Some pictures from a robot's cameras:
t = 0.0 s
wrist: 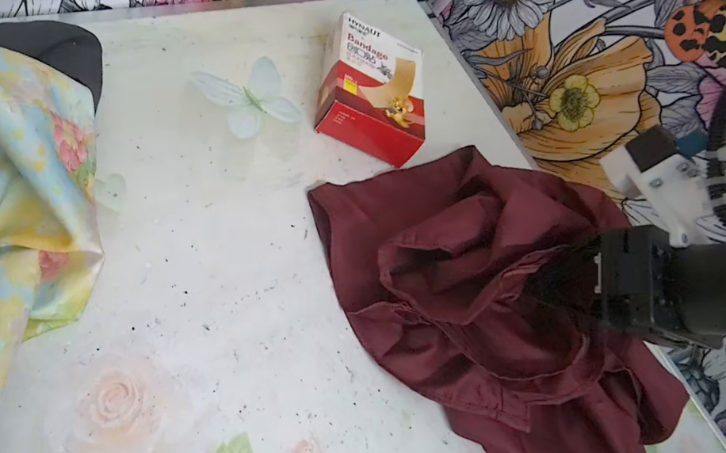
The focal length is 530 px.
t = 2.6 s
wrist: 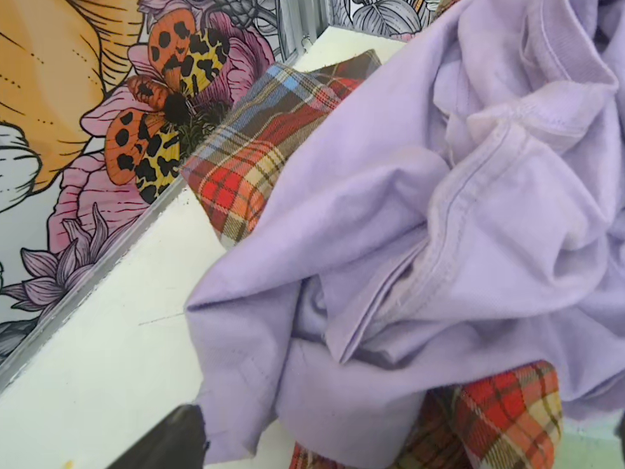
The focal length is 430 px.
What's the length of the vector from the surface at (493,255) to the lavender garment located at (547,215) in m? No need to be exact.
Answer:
0.02 m.
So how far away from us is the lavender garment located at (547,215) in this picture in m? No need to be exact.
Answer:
0.11 m.
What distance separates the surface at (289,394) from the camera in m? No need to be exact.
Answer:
0.16 m.
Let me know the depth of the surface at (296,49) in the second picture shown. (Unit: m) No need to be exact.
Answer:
0.49 m.
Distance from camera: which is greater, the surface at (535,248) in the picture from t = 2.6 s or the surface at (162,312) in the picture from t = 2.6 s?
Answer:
The surface at (162,312) in the picture from t = 2.6 s.
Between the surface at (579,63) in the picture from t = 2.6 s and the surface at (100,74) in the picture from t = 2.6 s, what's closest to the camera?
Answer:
The surface at (579,63) in the picture from t = 2.6 s.
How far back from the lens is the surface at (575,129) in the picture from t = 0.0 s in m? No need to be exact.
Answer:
0.79 m.
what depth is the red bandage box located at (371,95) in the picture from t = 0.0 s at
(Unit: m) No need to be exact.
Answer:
0.56 m.
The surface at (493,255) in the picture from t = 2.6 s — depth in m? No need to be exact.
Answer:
0.12 m.
